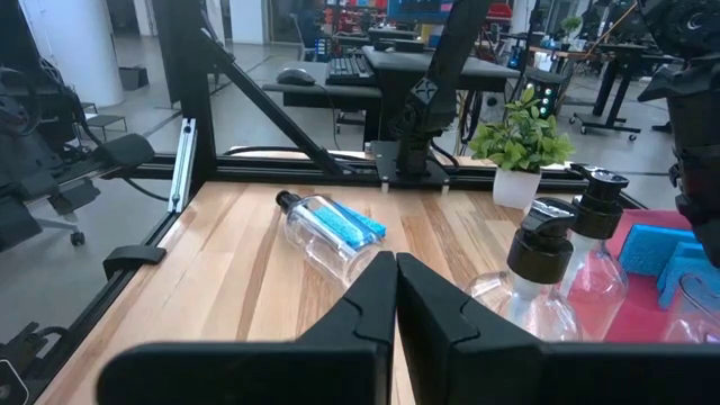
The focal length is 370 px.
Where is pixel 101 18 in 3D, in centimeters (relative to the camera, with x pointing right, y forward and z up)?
(-240.6, 339.1, 173.3)

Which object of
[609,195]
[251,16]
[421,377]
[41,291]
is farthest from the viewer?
[251,16]

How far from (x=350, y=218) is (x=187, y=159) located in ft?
0.944

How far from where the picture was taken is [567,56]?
14.829 ft

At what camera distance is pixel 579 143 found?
3.763 meters

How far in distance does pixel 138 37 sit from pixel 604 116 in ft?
20.007

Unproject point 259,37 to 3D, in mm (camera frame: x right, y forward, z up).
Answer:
(-1291, 4705, 2145)

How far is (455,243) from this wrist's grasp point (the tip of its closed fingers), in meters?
0.421

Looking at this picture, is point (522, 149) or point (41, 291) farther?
point (41, 291)

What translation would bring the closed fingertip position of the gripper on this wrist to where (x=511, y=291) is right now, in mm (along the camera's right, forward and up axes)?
(82, 113, -35)

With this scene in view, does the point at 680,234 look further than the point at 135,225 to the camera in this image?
No

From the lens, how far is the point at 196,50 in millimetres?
542

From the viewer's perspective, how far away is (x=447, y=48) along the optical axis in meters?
0.544

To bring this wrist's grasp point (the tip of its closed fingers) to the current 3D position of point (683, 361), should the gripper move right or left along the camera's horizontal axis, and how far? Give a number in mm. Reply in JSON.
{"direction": "right", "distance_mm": 21}

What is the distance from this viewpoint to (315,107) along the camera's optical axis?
1.124 m

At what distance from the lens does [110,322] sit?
35.0 cm

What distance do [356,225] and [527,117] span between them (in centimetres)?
33.3

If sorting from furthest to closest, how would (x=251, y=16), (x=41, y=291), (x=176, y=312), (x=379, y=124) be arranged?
(x=251, y=16), (x=41, y=291), (x=379, y=124), (x=176, y=312)

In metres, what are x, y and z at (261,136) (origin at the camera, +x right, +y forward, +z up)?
(-0.821, 3.073, 0.565)

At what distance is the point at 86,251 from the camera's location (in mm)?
1756

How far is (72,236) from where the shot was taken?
1.810m

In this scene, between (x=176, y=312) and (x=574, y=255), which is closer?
(x=574, y=255)

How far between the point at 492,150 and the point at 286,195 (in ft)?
1.045

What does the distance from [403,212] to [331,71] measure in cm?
79.6

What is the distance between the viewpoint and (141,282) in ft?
1.320

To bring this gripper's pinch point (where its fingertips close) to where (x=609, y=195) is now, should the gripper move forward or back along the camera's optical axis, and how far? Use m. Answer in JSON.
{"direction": "forward", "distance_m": 0.129}

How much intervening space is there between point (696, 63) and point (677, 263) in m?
0.222
